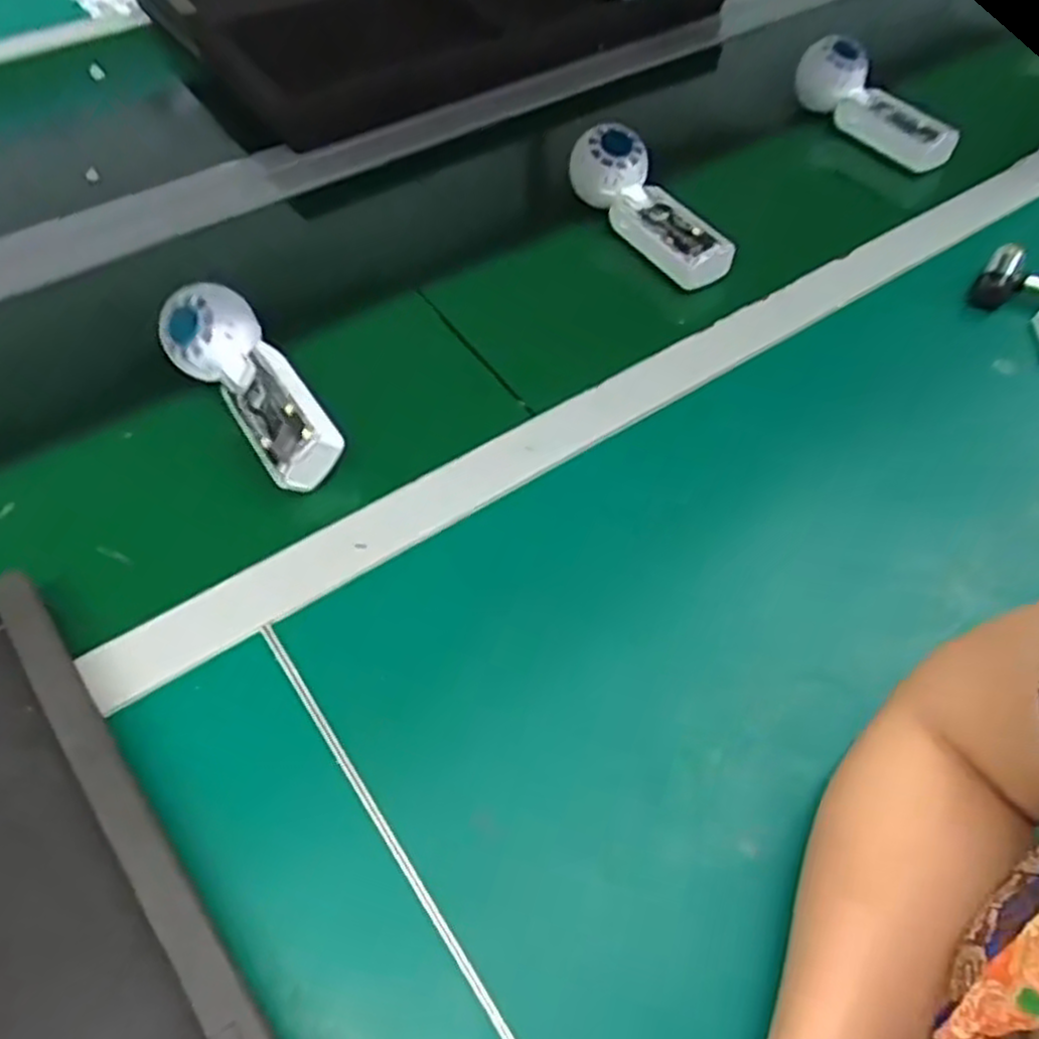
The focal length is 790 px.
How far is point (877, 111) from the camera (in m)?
0.726
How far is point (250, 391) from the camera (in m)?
0.497
